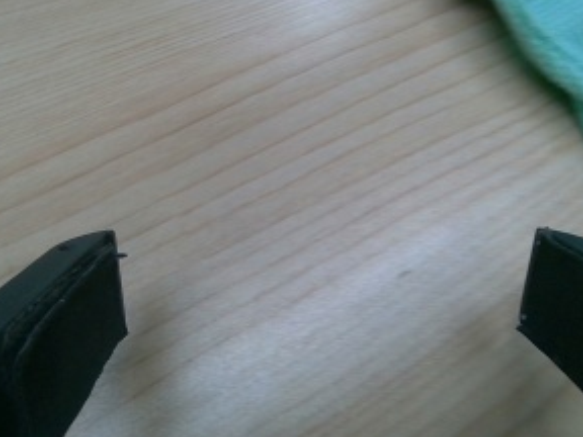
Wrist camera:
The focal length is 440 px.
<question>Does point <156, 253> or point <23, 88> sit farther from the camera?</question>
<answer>Probably point <23, 88>.</answer>
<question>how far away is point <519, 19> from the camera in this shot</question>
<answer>146 mm, roughly.</answer>
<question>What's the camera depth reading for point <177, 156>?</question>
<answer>Approximately 130 mm.</answer>
